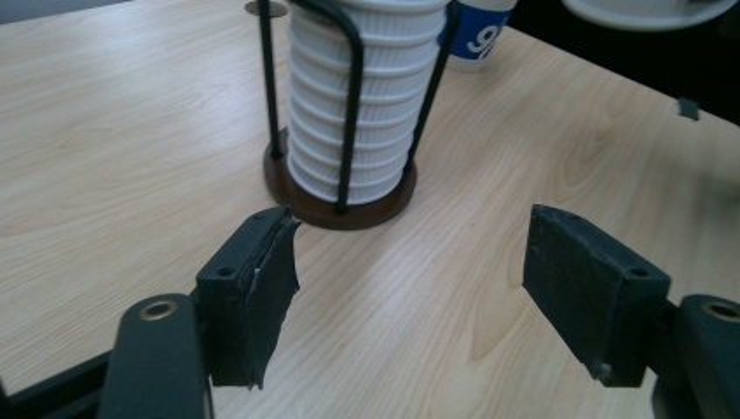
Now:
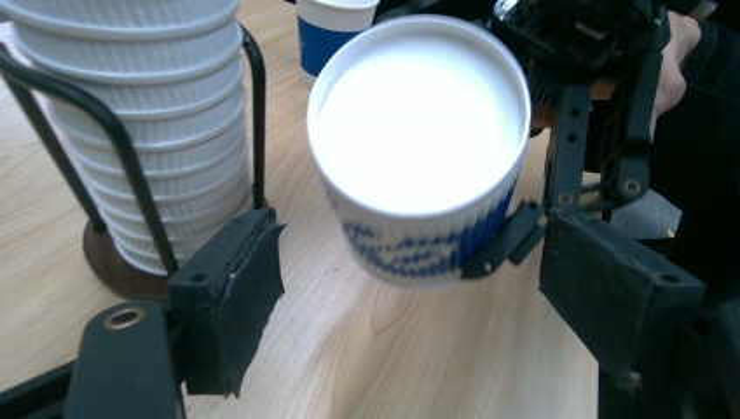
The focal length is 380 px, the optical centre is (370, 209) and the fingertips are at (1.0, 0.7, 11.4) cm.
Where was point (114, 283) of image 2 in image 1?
[286, 202]
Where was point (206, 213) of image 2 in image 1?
[379, 166]
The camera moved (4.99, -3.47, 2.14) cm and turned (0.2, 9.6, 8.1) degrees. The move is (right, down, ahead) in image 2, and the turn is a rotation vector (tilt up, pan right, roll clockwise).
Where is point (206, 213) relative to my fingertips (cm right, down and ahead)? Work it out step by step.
Match in image 1: (379, 166)
Lens distortion: small
With the camera's turn undone = (379, 166) rotated by (-0.2, -9.6, -8.1) degrees = (309, 171)
Parallax in x = 309 - 206 = 103 px
Pixels from centre = 309 - 370 = -61 px
Depth = (focal length × move right - pixels from centre × move ahead) / parallax = (380 × 4.99 - (-61) × 2.14) / 103 = (1896.2 - (-130.54)) / 103 = 2026.74 / 103 = 19.7 cm
Right of the camera = (x - centre x) × depth / focal length = (206 - 370) × 19.7 / 380 = -8.5 cm
Down from the camera = (y - centre y) × depth / focal length = (213 - 209) × 19.7 / 380 = 0.2 cm
Offset = (right, down, depth) - fingertips = (-8.5, 0.2, 19.7) - (1.0, 0.7, 11.4) = (-9.5, -0.5, 8.3) cm
Between the fingers? no
